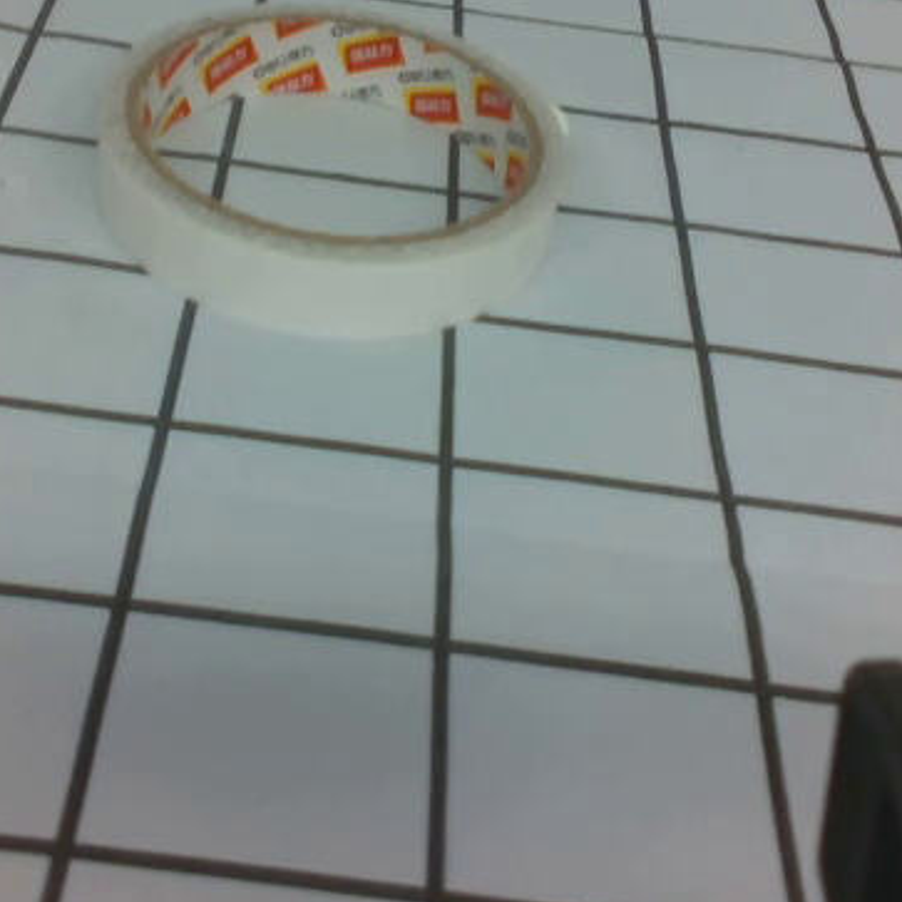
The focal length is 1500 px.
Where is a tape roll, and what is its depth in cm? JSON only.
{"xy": [291, 279], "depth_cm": 29.1}
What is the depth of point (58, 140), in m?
0.336
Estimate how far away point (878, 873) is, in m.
0.098
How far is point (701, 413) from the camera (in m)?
0.297
